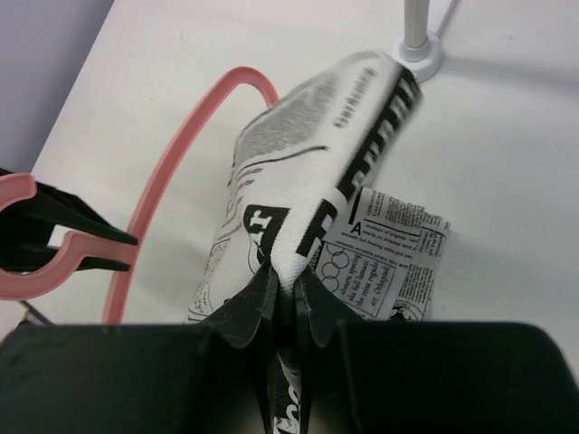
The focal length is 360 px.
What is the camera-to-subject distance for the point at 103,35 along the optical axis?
2.151 feet

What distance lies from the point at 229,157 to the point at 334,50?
8.12 inches

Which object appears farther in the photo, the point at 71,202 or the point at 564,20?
the point at 564,20

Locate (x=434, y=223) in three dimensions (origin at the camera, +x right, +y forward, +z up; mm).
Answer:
(164, 394, -9)

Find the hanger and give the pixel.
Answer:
[172,154]

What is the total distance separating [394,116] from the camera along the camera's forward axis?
135mm

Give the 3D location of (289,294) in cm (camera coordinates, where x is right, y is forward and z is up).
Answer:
(0.1, 11.2, -2.5)

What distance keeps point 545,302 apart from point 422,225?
0.137 metres

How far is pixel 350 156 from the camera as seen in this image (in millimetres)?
130

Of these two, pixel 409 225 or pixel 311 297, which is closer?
pixel 311 297

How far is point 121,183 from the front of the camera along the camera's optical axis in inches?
22.34

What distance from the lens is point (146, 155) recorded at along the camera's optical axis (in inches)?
22.09

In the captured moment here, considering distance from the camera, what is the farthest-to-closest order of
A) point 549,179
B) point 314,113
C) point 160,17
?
point 160,17 → point 549,179 → point 314,113

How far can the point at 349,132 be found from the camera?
135mm

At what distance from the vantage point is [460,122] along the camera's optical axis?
16.11 inches

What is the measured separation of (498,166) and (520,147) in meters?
0.031

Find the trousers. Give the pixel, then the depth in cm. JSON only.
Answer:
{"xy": [326, 154], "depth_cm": 13.5}

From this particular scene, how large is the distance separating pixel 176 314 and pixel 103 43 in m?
0.517

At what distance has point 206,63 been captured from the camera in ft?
1.823
